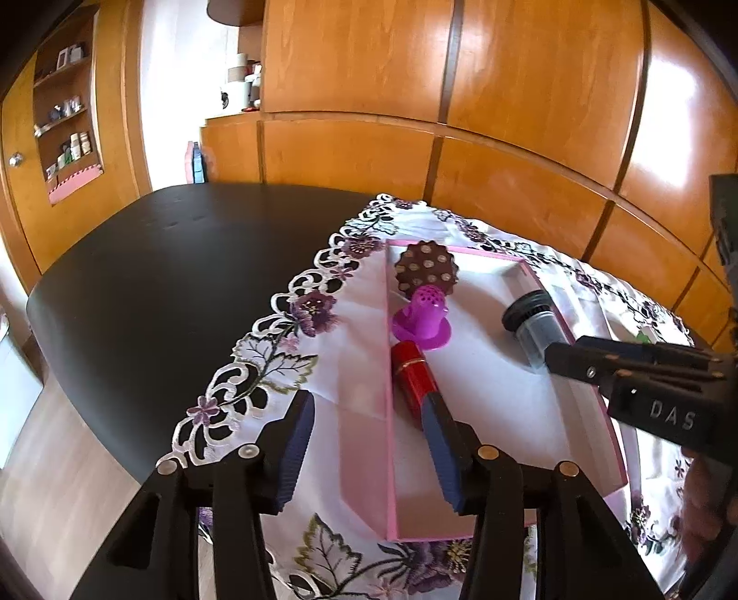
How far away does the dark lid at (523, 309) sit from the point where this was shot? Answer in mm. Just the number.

229

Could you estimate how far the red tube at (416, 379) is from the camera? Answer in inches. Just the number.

7.7

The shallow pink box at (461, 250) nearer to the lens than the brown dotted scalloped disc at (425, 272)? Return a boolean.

false

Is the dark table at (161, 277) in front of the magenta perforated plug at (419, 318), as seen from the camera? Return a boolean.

false

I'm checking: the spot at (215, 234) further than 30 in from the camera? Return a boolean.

false

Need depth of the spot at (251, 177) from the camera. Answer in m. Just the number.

0.596

